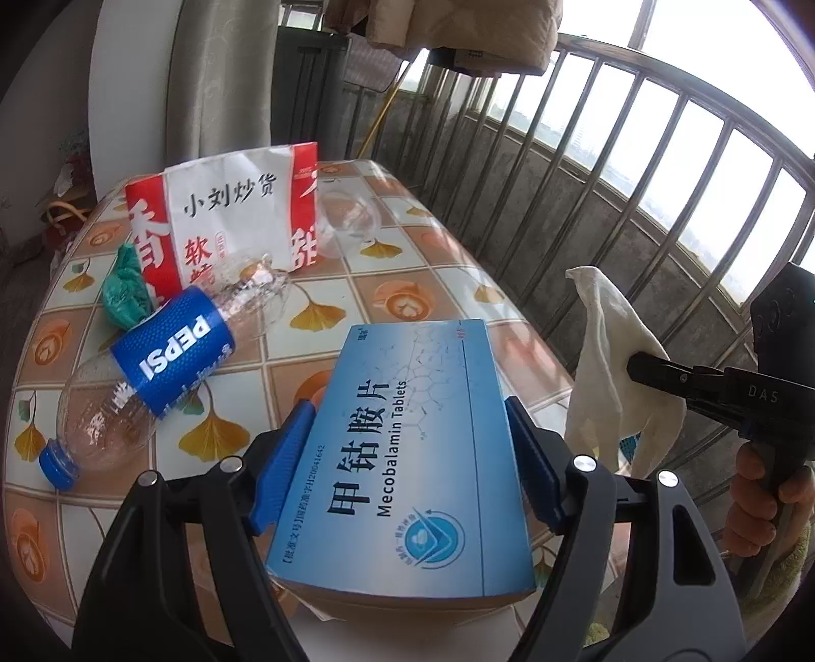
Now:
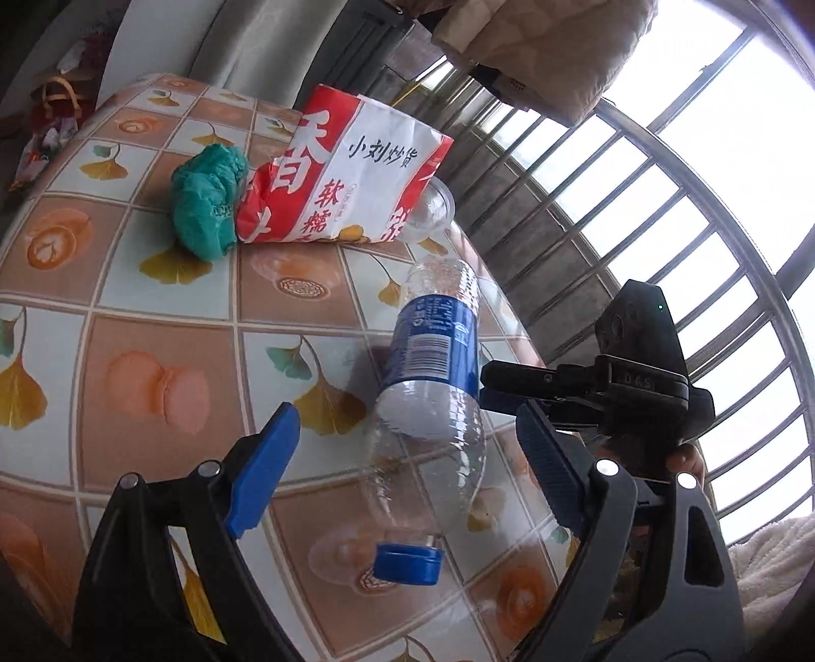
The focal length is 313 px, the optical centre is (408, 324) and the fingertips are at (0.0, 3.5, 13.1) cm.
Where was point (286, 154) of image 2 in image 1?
[136, 242]
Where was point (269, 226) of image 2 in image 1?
[160, 296]
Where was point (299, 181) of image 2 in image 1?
[159, 254]
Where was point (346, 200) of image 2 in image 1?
[221, 249]
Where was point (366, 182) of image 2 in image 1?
[231, 225]
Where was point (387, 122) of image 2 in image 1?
[208, 172]
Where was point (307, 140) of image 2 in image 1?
[143, 226]
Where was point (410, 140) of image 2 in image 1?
[254, 170]
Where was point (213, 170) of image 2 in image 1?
[127, 264]
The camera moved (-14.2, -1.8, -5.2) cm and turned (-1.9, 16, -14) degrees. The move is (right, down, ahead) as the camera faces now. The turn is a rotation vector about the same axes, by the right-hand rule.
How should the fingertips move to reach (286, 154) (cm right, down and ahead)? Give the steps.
Same point in image 1: (136, 242)
Lens distortion: too large to triangulate
Estimated depth ≈ 14.5 cm
Right of the camera ≈ -6.8 cm
Down from the camera ≈ -9.4 cm
From the fingertips = (right, down, depth) − fingertips = (-6.8, -9.4, 14.5) − (0.0, 3.5, 13.1) = (-6.8, -12.9, 1.4) cm
Between the fingers? no
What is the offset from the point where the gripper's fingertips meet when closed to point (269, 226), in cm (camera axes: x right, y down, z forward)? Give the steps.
Same point in image 1: (160, 296)
Lens distortion: too large to triangulate
Estimated depth ≈ 18.2 cm
Right of the camera ≈ -9.1 cm
Down from the camera ≈ -6.3 cm
From the fingertips = (right, down, depth) − fingertips = (-9.1, -6.3, 18.2) − (0.0, 3.5, 13.1) = (-9.1, -9.8, 5.1) cm
Between the fingers? no
